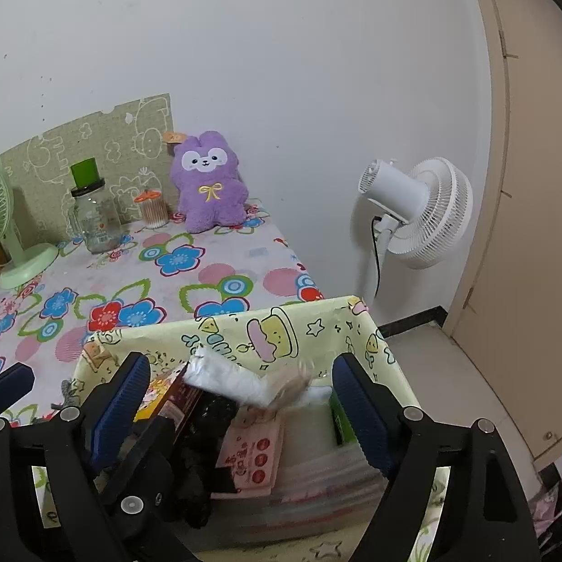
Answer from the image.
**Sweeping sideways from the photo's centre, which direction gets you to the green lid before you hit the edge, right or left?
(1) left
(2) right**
1

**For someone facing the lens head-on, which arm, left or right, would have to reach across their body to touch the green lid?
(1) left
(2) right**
1

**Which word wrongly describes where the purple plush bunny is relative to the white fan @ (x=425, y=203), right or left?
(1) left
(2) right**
2

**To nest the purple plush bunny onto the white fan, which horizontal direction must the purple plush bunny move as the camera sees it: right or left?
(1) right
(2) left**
1

